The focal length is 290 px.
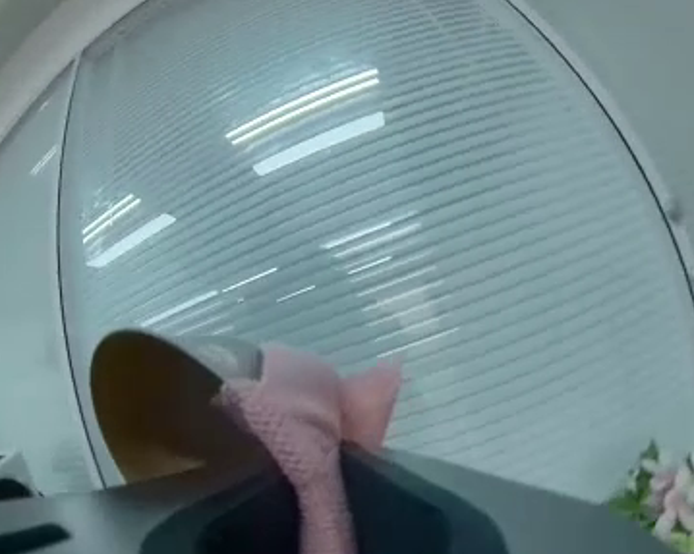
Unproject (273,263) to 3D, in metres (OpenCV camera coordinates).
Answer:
(-0.102, -0.020, 0.400)

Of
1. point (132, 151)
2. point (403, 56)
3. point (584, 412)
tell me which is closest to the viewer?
point (584, 412)

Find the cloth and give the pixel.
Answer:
[302,439]

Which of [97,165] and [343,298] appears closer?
[343,298]

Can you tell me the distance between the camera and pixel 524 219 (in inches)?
13.80

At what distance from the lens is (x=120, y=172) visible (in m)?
0.48

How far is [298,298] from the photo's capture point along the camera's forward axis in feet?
1.27

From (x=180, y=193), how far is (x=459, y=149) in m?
0.44

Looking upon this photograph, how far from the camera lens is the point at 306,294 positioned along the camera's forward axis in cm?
38.7

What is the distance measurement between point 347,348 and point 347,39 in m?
0.52

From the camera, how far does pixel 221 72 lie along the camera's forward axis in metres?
0.48

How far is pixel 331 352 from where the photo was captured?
370mm

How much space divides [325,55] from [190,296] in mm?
466

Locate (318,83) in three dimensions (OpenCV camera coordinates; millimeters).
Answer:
(-45, -319, 438)

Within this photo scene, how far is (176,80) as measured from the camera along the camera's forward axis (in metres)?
0.50

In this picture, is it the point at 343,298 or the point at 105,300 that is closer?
the point at 343,298

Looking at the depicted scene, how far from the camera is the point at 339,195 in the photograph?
15.71 inches

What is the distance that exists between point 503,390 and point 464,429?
0.225ft
